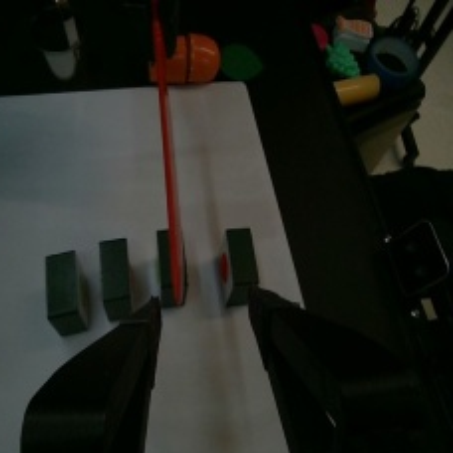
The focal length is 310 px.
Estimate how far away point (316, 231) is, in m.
0.273
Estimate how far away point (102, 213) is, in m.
0.260
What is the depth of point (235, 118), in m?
0.315
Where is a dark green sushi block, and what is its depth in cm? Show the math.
Position in the image: (120, 279)
Edges: (101, 281), (127, 279)
Size in pixels = √((127 - 101)² + (281 - 279)²) = 26 px
Physical size ≈ 1.7 cm
Distance = focal length × physical size / size in pixels = 310 × 1.7 / 26 = 20.3 cm
